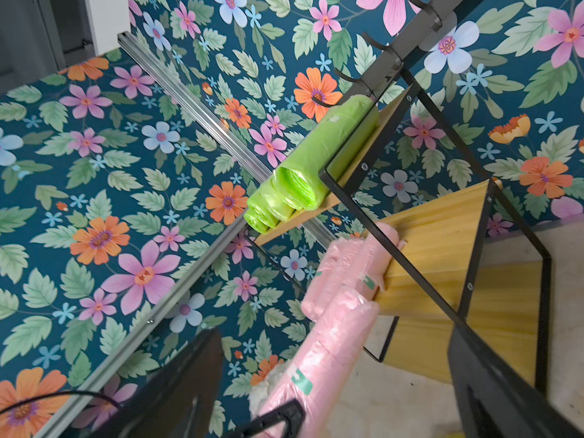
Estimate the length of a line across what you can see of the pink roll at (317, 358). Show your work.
True size ≈ 4.8 cm
Edges: (299, 348), (348, 375)
Size in the image = √((348 − 299)² + (375 − 348)²) = 56 px
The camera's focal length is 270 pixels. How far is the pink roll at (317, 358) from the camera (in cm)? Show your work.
Depth = focal length × true size ÷ size in the image = 270 × 4.8 ÷ 56 = 23.1 cm
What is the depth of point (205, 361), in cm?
8.7
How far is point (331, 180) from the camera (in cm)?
24.4
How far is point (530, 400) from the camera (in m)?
0.063
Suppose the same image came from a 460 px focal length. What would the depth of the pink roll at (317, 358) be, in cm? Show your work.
Depth = focal length × true size ÷ size in the image = 460 × 4.8 ÷ 56 = 39.4 cm
